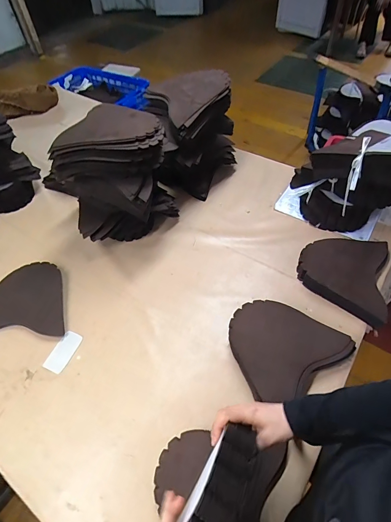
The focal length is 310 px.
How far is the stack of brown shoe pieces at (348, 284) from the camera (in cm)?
84.7
